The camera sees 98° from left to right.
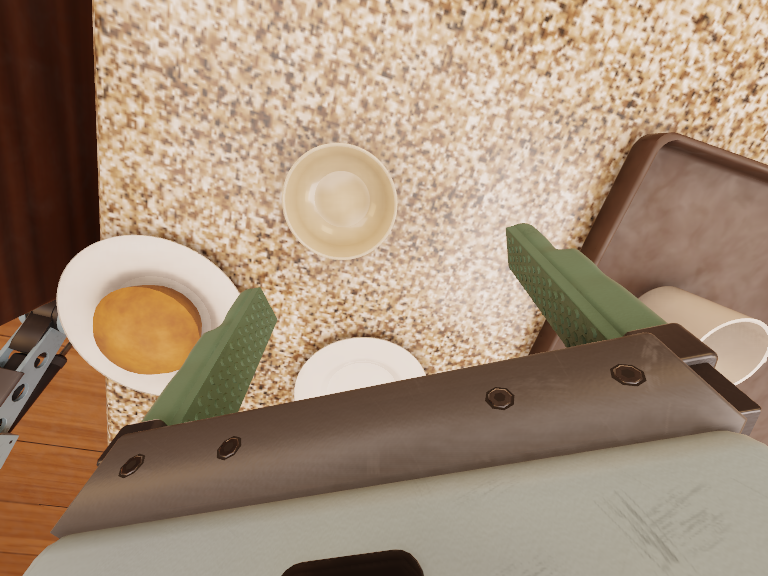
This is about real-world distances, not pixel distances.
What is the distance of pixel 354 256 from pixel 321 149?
104 millimetres

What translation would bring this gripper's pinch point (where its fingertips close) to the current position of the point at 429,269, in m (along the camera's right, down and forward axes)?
(0.055, -0.017, 0.248)

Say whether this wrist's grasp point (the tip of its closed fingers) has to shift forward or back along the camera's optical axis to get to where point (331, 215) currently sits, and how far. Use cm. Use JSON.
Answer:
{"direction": "forward", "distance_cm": 21.0}

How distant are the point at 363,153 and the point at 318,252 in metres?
0.104

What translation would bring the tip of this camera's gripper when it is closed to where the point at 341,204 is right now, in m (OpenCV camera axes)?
(-0.045, -0.084, 0.206)

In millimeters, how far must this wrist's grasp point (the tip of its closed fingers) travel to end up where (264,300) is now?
56

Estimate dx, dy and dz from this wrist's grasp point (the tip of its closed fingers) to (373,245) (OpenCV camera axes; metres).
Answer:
(-0.010, -0.038, 0.188)

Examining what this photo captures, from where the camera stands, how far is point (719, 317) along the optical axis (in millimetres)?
342

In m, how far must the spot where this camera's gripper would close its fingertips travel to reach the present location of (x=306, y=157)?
0.203

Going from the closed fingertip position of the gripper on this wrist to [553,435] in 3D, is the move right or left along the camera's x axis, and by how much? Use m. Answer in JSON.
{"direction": "right", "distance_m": 0.025}

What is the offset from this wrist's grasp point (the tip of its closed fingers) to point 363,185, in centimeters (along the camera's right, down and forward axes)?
(-2.1, -10.3, 20.0)

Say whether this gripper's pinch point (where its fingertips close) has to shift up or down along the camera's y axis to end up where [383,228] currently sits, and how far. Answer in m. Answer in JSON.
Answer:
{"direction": "up", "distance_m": 0.056}

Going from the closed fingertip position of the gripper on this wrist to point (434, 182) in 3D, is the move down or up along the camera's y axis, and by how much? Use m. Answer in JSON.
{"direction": "up", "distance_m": 0.109}

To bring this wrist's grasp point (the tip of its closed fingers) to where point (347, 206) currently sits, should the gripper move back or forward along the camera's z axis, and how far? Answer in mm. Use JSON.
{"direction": "forward", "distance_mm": 207}

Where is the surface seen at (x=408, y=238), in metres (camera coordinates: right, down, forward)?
(0.028, -0.057, 0.385)

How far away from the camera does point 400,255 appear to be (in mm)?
392

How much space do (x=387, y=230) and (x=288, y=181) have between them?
0.340ft

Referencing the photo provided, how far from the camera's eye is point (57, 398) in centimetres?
134.2

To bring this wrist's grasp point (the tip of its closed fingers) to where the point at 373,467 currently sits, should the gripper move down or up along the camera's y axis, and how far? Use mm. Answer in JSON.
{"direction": "down", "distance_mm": 33}

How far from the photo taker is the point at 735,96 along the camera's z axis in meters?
0.349
